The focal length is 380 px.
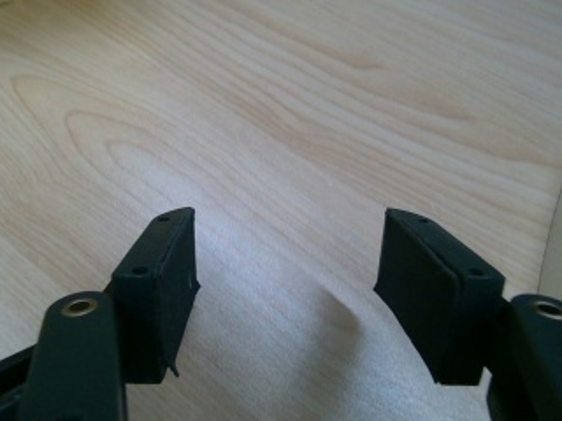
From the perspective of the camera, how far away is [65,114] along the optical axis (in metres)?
0.138

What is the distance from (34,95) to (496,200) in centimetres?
18.7

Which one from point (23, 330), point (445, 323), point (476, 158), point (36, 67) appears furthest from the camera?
point (476, 158)

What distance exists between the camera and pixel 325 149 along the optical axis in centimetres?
15.6

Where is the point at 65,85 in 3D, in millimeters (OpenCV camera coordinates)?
(-86, -50, 146)

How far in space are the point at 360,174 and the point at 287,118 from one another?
1.54 inches

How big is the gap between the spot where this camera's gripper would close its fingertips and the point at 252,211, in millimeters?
22

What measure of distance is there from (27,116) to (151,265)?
10.7cm

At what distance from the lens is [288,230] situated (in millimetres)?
130

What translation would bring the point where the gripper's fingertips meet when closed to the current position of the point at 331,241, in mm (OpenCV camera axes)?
(15, 4, 18)

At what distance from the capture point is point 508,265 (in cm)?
14.1

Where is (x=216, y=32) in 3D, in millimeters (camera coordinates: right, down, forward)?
(-32, -89, 187)

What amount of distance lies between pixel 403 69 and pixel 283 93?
0.073m

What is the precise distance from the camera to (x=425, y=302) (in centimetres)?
7.9

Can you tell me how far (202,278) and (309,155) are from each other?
0.220 feet

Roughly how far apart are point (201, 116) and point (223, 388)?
0.102m

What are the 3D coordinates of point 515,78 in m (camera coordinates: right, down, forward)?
(0.131, -0.074, 0.221)

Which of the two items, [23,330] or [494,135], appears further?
[494,135]

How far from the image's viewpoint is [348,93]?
0.592 feet

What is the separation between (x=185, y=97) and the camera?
15.6 cm

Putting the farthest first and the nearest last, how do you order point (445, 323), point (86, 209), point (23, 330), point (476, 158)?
1. point (476, 158)
2. point (86, 209)
3. point (23, 330)
4. point (445, 323)

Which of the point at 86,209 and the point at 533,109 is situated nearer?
the point at 86,209

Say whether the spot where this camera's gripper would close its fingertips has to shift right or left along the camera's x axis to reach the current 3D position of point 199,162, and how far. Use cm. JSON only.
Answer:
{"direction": "left", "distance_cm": 3.1}

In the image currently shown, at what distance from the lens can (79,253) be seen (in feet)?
0.358

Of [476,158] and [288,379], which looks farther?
[476,158]

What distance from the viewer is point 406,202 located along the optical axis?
0.486 feet

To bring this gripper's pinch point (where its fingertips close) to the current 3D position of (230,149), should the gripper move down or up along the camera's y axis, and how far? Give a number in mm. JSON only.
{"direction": "up", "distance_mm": 30}
